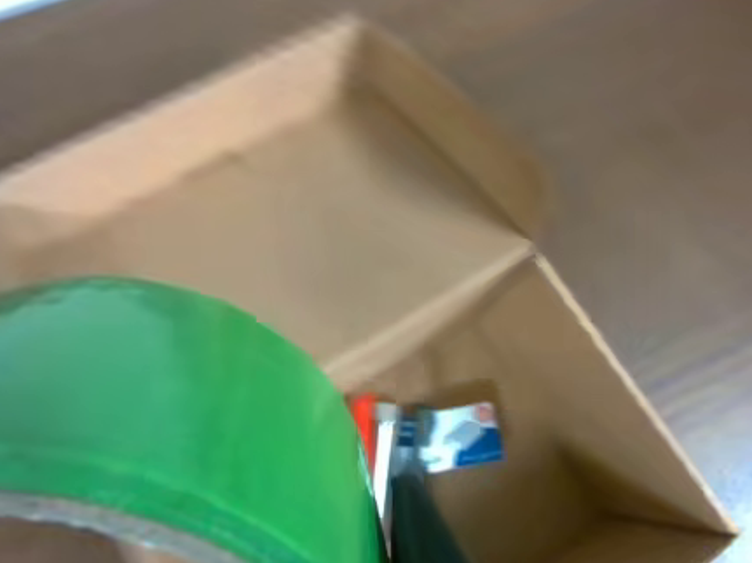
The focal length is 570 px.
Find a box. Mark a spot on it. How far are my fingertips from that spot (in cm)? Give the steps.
Where the fingertips would meet: at (363, 503), depth ~ 9.5 cm
Box: at (311, 189), depth ~ 26.3 cm
Ahead = object depth - fingertip depth = 26.3 - 9.5 = 16.8 cm
Right of the fingertips ~ -2.6 cm
Down from the fingertips ~ -8.7 cm
Total distance = sqrt(ahead**2 + right**2 + down**2) = sqrt(16.8**2 + (-2.6)**2 + (-8.7)**2) = 19.1 cm
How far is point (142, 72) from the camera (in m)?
0.36
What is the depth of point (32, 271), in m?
0.25
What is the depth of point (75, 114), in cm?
35.3
